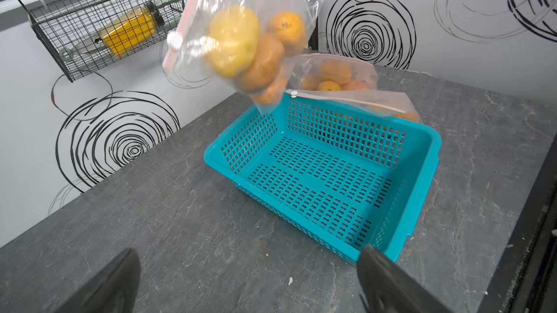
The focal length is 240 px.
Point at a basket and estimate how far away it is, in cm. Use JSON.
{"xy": [337, 166], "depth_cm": 50.7}
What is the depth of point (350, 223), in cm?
41.3
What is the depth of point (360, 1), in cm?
76.7
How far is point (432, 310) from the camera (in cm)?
6.3
